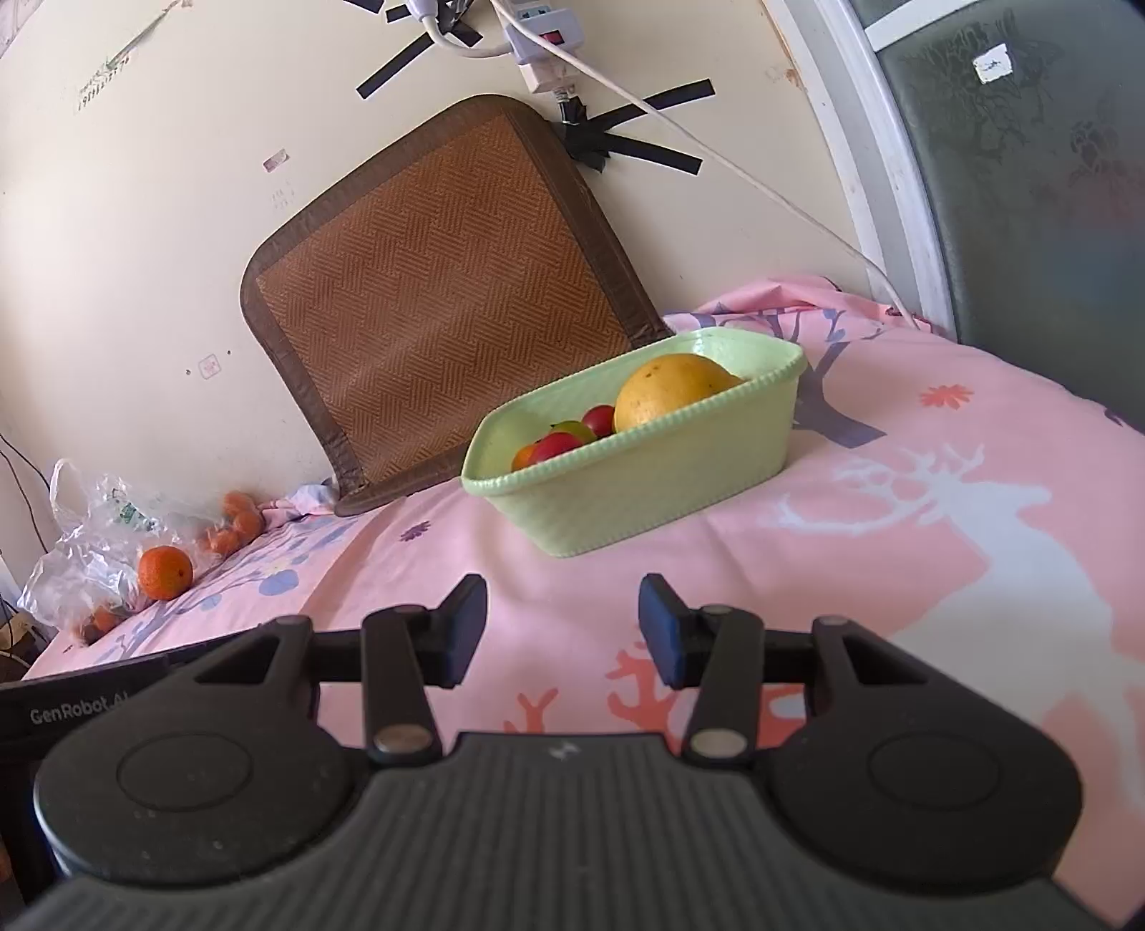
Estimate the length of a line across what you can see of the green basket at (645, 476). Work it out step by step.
Real span ~ 14.5 cm
Edges: (488, 499), (797, 379)
Span in the image = sqrt((797 - 488)**2 + (499 - 379)**2) = 331 px
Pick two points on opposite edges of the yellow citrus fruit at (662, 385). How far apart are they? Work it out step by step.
Real span ~ 5.2 cm
Edges: (615, 404), (717, 363)
Span in the image = sqrt((717 - 615)**2 + (404 - 363)**2) = 110 px
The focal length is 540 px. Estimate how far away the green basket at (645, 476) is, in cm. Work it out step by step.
Distance from the camera = focal length * real span / span in the image = 540 * 14.5 / 331 = 23.7 cm
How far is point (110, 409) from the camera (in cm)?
57.6
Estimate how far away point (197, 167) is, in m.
0.461
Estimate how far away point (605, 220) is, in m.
0.469
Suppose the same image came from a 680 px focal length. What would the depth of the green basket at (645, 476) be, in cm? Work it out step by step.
Distance from the camera = focal length * real span / span in the image = 680 * 14.5 / 331 = 29.8 cm
